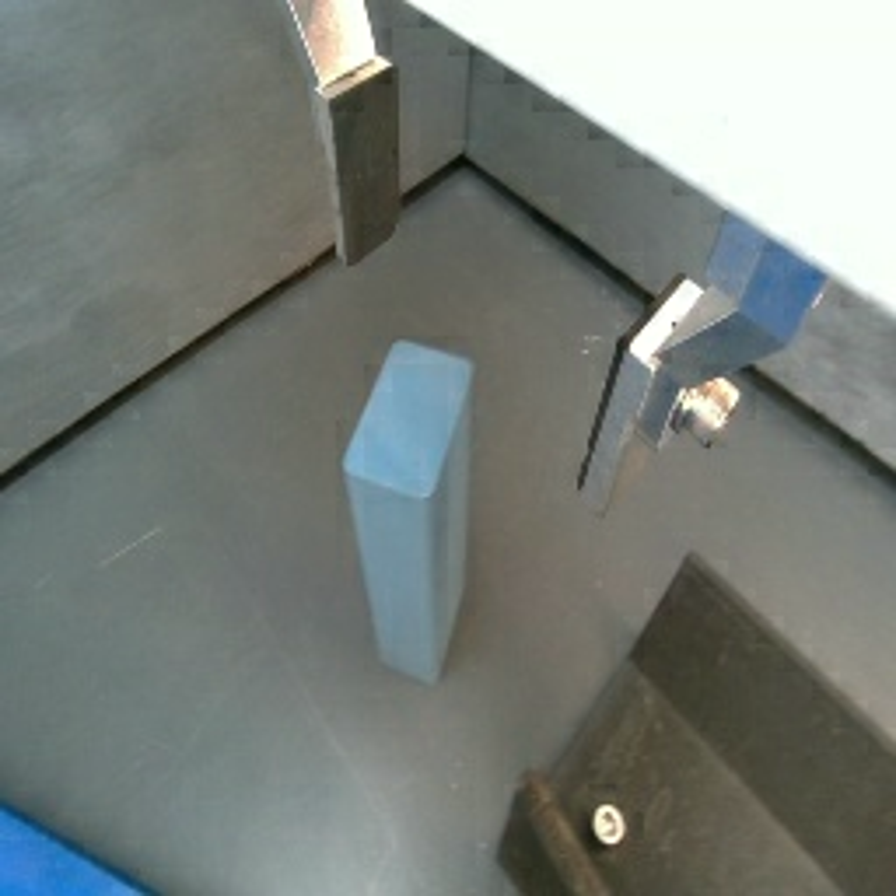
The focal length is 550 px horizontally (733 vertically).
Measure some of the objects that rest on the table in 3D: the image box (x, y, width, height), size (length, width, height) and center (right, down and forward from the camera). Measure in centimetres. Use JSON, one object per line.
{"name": "blue rectangular block", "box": [343, 343, 129, 339], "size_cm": [4.1, 2.8, 9.9], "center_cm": [-1.0, 2.5, 19.4]}

